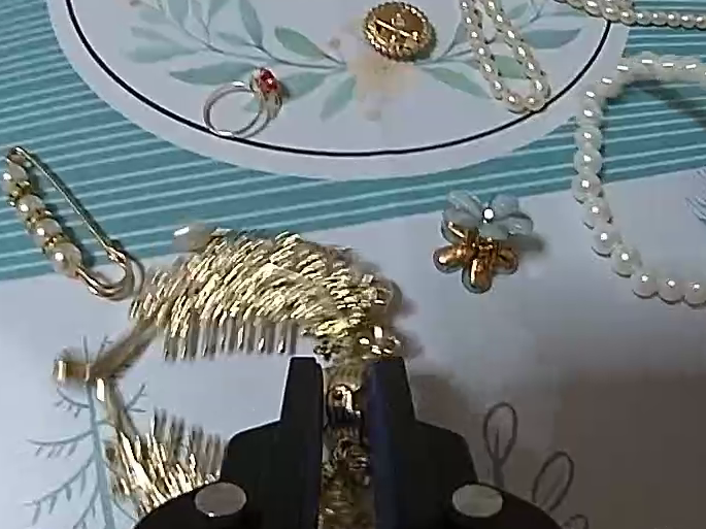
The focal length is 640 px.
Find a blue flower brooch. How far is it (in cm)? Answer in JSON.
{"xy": [482, 237], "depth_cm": 15.1}
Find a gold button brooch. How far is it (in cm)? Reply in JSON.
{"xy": [397, 28], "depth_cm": 17.6}
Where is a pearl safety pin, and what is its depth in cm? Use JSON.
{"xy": [70, 222], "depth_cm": 15.1}
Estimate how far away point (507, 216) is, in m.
0.155
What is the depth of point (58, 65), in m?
0.172
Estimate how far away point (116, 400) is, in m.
0.133
